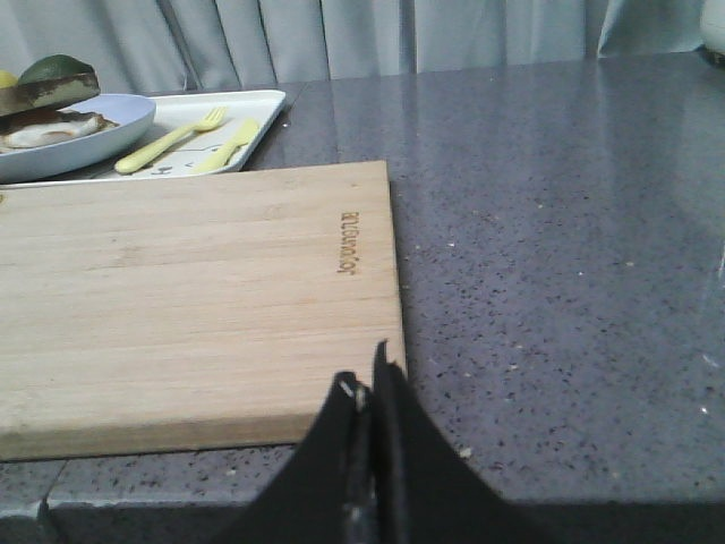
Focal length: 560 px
Give the depth of the spot at (483, 434) relative to the camera.
Answer:
19cm
What depth would a depth sensor at the camera report for the spot at (455, 272)?
Answer:
29cm
Range to the spot at (84, 321)?
Answer:
25cm
The spot at (602, 373) is how far from the camera?
Answer:
22cm
the spot at (466, 243) further from lens than the spot at (293, 440)
Return a boolean.
Answer:
true
Estimate depth: the spot at (465, 59).
Answer:
72cm
